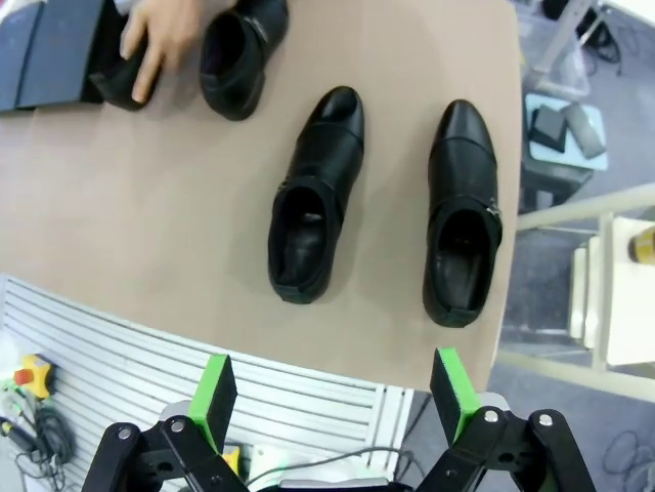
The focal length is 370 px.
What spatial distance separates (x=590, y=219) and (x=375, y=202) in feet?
4.041

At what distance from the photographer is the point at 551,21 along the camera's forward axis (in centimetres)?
115.9

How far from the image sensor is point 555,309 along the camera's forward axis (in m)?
1.235

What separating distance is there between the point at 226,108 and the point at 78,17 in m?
0.393

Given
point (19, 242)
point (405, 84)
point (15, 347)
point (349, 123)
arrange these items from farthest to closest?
point (15, 347) > point (19, 242) > point (405, 84) > point (349, 123)

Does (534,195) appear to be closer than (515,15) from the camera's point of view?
No

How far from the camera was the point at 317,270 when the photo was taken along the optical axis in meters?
0.372

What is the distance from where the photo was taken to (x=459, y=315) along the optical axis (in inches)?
13.59

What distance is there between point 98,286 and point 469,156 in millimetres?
557

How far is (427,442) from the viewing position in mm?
1242

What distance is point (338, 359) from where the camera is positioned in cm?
44.8

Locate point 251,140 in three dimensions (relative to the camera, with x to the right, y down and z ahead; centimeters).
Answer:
(-10.4, -15.4, 48.9)

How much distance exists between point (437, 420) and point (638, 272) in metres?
0.911

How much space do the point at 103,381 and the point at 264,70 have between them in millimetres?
669

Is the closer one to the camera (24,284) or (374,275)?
(374,275)

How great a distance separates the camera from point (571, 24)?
2.070ft

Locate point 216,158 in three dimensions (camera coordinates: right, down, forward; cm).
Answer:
(-15.5, -13.3, 49.5)

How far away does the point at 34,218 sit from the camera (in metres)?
0.547

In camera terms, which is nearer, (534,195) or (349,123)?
(349,123)

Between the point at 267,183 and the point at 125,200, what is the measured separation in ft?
0.773

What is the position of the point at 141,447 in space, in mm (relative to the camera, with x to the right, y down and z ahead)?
(-50, 52, 82)

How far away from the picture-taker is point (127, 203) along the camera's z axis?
51.2 cm

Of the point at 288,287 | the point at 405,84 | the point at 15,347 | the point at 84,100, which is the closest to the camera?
the point at 288,287
